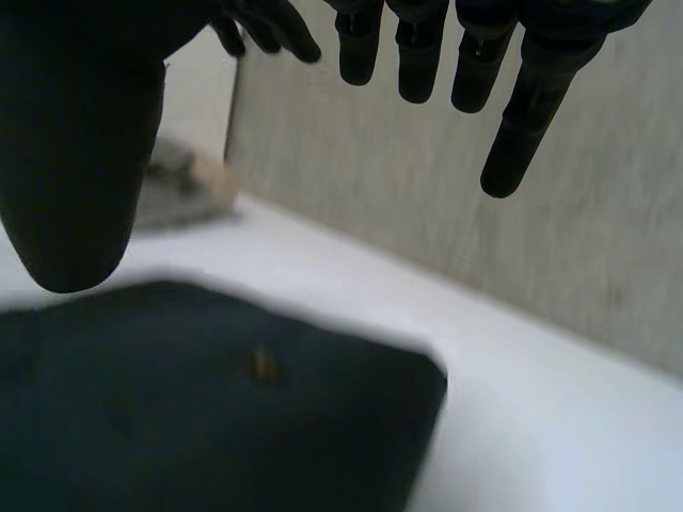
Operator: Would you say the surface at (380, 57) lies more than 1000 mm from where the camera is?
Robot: nope
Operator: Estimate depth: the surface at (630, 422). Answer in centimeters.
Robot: It's roughly 38.1 cm from the lens.
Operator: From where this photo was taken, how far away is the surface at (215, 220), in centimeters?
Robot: Looks like 67.7 cm.
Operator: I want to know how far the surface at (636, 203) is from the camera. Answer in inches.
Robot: 19.7 in.
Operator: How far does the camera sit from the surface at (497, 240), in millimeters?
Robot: Maybe 606 mm.
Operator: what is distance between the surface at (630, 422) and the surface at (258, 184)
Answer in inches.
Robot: approx 29.2 in
